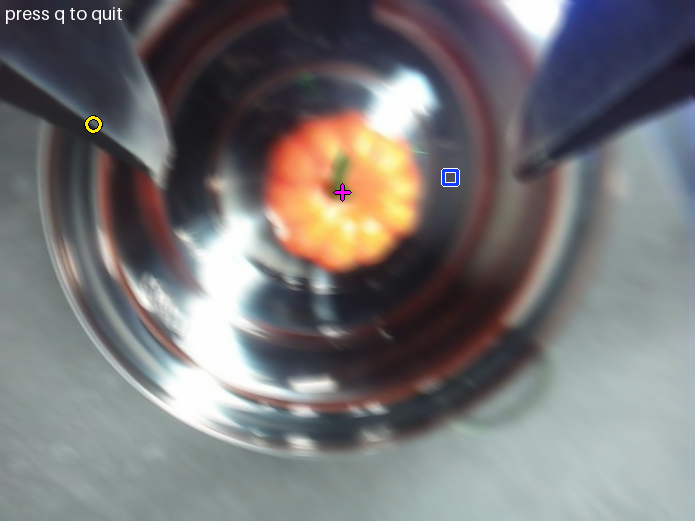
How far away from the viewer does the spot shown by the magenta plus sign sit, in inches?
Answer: The z-distance from the camera to the spot shown by the magenta plus sign is 8.7 inches.
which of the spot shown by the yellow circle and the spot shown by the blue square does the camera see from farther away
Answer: Of the spot shown by the yellow circle and the spot shown by the blue square, the one with the larger depth is the spot shown by the blue square.
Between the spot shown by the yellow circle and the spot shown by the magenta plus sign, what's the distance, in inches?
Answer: Going straight from the spot shown by the yellow circle to the spot shown by the magenta plus sign covers 5.6 inches.
